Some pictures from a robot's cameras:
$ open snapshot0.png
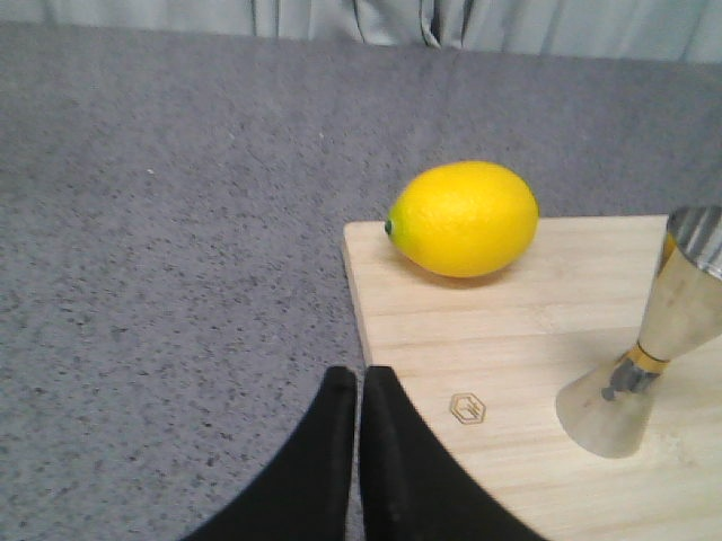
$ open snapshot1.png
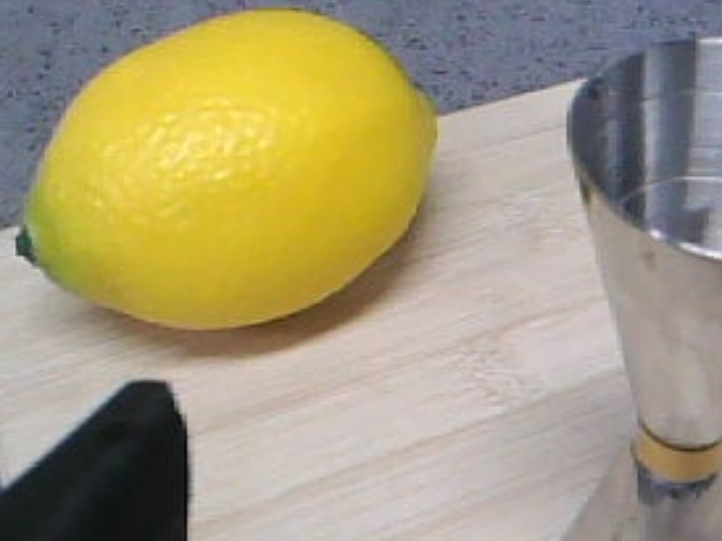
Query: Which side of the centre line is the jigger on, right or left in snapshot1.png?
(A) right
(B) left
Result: A
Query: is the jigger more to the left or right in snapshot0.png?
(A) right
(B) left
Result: A
